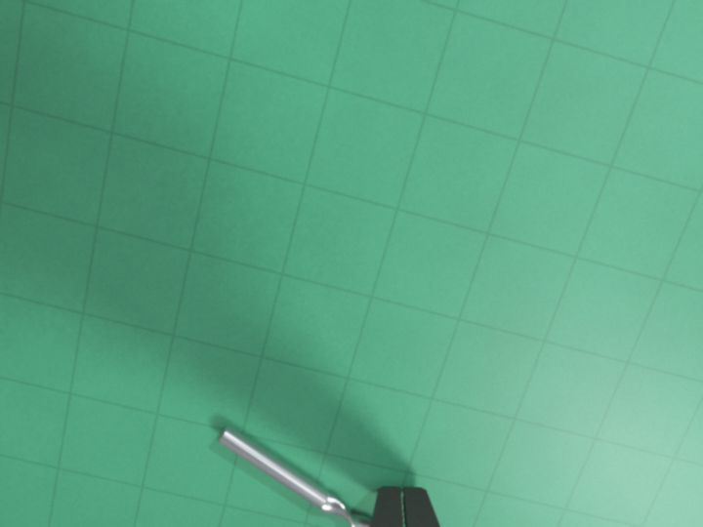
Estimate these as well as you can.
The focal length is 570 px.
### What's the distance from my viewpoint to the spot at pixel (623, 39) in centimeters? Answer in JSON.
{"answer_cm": 11.7}

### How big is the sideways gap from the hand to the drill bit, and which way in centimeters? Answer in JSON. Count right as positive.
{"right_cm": -2.8}

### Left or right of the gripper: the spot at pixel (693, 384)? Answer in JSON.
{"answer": "right"}

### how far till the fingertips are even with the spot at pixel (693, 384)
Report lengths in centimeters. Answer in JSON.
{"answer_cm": 0.6}

